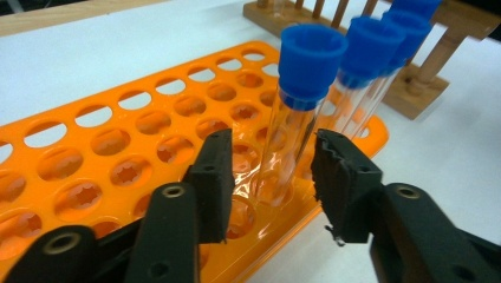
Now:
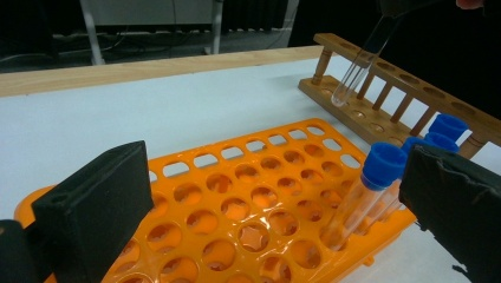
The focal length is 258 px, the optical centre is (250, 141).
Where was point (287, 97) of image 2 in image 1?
[228, 28]
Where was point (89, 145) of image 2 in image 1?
out of view
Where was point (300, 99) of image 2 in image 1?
[245, 28]
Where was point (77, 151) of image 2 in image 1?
out of view
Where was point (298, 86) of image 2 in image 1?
[242, 14]
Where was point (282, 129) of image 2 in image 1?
[208, 59]
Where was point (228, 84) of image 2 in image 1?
[154, 21]
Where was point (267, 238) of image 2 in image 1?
hidden
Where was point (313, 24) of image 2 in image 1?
out of view
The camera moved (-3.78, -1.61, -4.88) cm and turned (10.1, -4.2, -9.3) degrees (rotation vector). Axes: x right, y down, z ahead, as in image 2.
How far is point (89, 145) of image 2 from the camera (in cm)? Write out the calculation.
Same point in image 1: out of view, so can't triangulate
Depth ≈ 24.7 cm
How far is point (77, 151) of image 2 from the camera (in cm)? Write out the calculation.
Same point in image 1: out of view, so can't triangulate
Depth ≈ 23.9 cm
